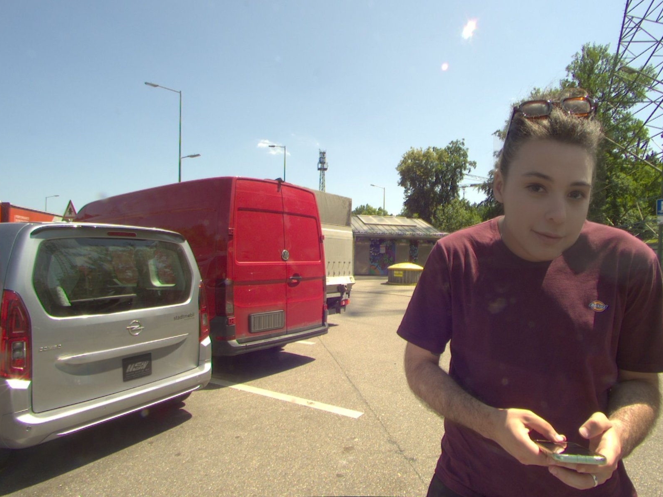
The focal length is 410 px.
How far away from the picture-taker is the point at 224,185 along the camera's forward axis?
16.9 ft

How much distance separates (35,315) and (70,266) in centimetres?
55

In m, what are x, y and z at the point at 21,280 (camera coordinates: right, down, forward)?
(-2.15, 0.21, 2.84)

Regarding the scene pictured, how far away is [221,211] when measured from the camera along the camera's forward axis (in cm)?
510

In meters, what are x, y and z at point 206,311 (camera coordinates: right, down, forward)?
(-1.29, 0.60, 4.06)

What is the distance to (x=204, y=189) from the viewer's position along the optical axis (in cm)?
534

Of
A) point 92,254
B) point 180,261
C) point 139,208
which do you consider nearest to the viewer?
point 92,254

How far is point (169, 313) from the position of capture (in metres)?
3.63

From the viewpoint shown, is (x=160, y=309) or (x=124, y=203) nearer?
(x=160, y=309)

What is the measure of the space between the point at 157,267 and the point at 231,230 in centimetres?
142

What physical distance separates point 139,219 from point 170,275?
3038 millimetres

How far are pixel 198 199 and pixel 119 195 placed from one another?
2306 mm

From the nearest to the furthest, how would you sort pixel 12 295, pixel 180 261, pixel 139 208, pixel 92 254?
pixel 12 295
pixel 92 254
pixel 180 261
pixel 139 208

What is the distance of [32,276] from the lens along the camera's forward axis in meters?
2.87

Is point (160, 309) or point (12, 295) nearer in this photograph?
point (12, 295)

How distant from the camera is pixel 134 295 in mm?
3345

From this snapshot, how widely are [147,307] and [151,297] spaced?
0.09 m

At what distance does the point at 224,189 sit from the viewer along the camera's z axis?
201 inches

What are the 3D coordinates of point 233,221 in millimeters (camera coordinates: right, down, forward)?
(-1262, -310, 5013)

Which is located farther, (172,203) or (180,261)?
(172,203)

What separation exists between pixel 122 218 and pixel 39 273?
4038 millimetres

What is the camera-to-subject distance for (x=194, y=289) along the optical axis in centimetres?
396

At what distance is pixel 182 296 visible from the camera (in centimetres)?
378
